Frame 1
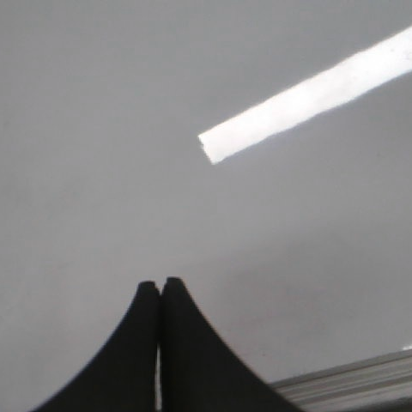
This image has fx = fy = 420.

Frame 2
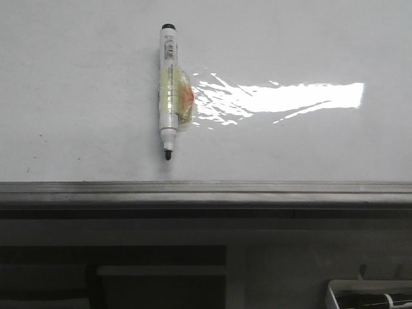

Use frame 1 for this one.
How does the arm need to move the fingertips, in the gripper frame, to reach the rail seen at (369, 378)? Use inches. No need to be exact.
right: 3, down: 2, forward: 2
